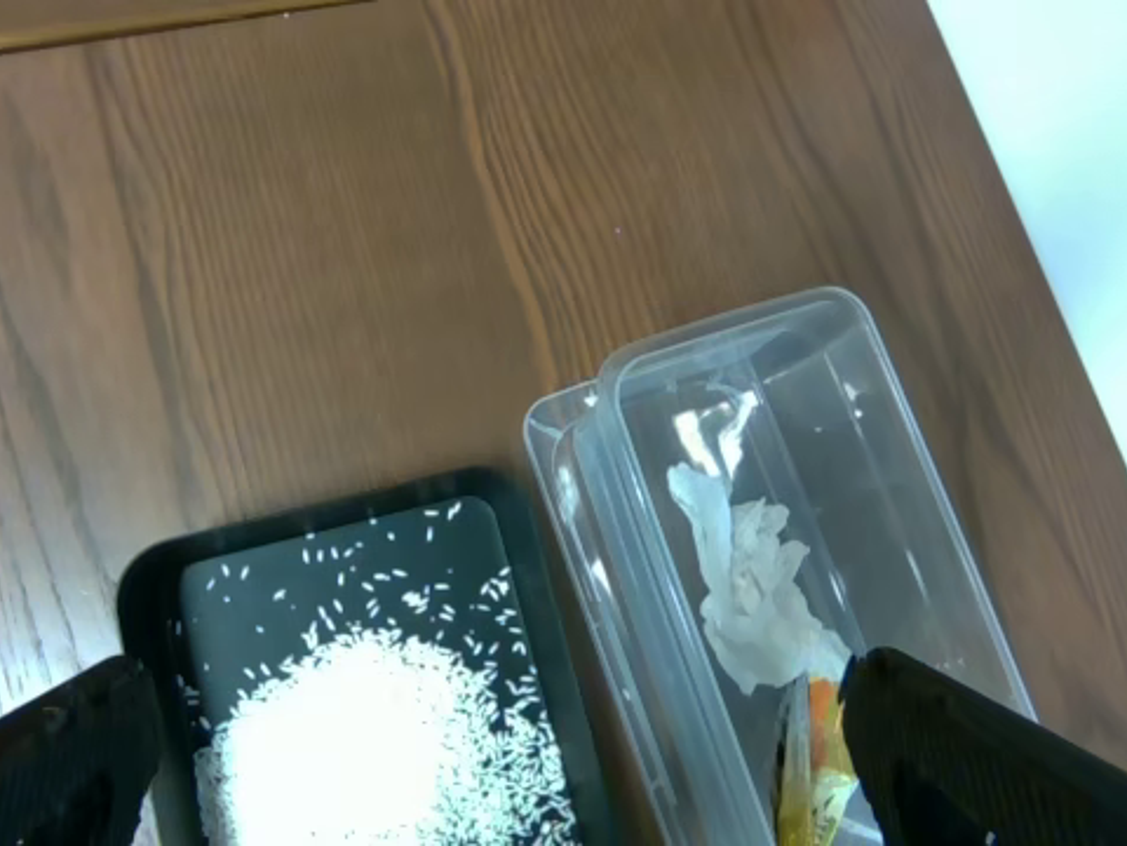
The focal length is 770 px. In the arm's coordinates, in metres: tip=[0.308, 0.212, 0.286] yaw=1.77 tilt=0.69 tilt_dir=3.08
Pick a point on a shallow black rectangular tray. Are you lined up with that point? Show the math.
Shallow black rectangular tray: pixel (186, 661)
Where the gripper would land, going straight down: (367, 614)
Offset right in the picture ≈ -0.083 m
Offset up in the picture ≈ -0.022 m
Picture right, in the arm's axes = (cos(yaw), sin(yaw)) = (cos(1.77), sin(1.77)) = (-0.198, 0.980)
Picture up, in the arm's axes = (-sin(yaw), cos(yaw)) = (-0.980, -0.198)
Move = offset right * picture right + offset up * picture up = -0.083 * (-0.198, 0.980) + (-0.022) * (-0.980, -0.198) = (0.038, -0.077) m
New position = tip + move = (0.308, 0.212) + (0.038, -0.077) = (0.346, 0.135) m
Distance to move = sqrt(0.038^2 + (-0.077)^2) = 0.086 m
Lined up (within 0.02 m)? 0.086 >= 0.02, so no
